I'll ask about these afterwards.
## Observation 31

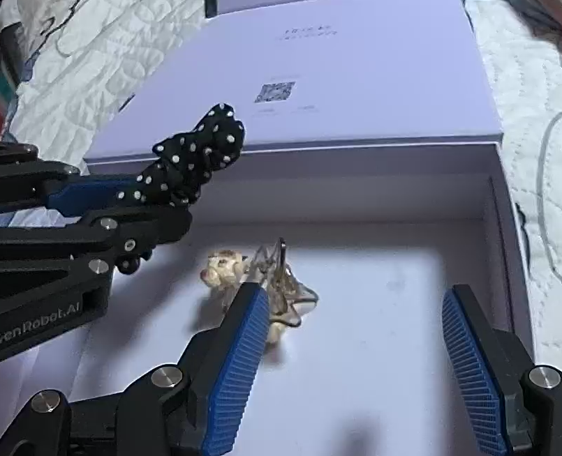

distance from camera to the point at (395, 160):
181 mm.
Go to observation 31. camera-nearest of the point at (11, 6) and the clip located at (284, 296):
The clip located at (284, 296).
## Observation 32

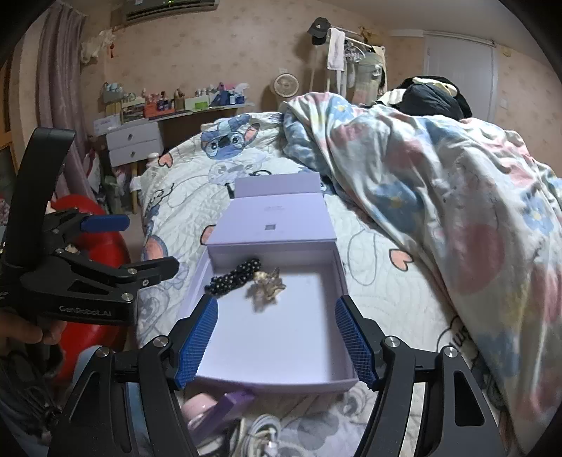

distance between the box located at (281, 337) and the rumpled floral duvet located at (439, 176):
424 mm.
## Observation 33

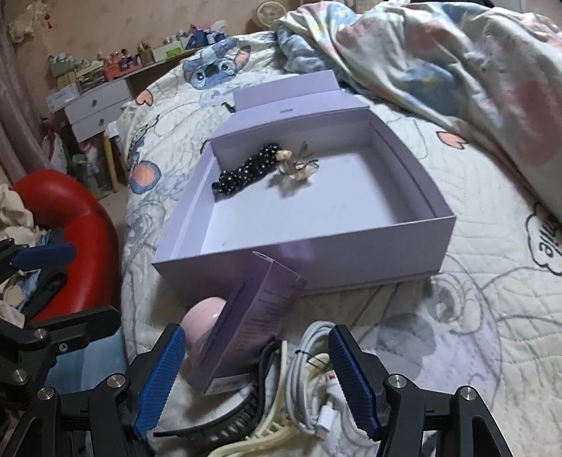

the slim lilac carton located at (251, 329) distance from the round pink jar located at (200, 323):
37 mm.
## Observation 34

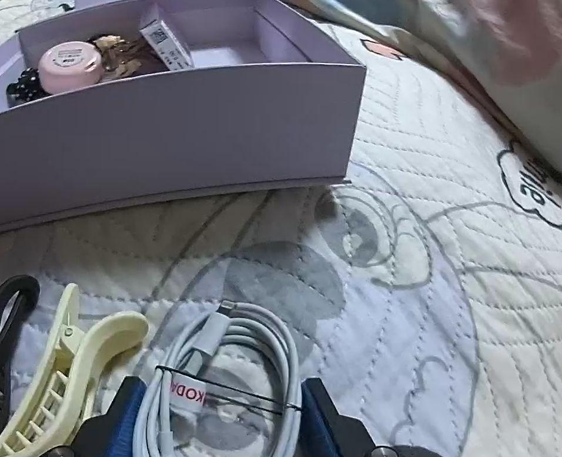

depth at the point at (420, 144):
226 mm.
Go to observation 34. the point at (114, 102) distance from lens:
116 mm.
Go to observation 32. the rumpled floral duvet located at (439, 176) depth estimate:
337 mm.
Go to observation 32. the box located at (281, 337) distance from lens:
277 mm.
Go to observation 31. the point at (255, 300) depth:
114 mm.
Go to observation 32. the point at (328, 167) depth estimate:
621 mm.
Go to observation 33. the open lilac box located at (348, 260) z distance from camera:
173 mm.
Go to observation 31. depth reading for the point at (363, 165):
187 mm.
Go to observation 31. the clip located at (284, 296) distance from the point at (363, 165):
68 mm.
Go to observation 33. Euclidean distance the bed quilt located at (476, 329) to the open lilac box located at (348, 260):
127 mm.
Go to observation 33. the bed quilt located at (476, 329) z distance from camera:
157 mm.
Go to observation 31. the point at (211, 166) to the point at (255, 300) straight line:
88 mm.
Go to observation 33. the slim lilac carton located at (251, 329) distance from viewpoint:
140 mm.
